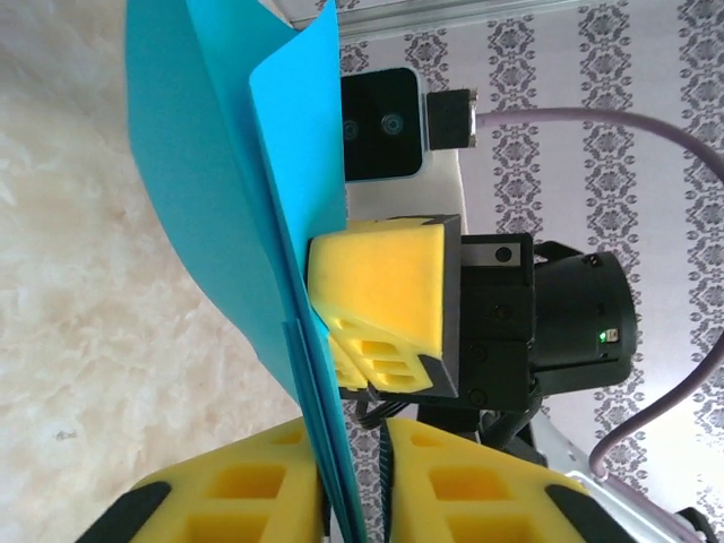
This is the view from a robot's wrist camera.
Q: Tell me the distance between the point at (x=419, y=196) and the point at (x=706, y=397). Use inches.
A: 28.1 in.
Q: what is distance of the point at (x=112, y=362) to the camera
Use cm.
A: 31.6 cm.
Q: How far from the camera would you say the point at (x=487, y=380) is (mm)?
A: 154 mm.
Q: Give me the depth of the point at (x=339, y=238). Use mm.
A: 101 mm.
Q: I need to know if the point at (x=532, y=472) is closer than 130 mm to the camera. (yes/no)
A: Yes.
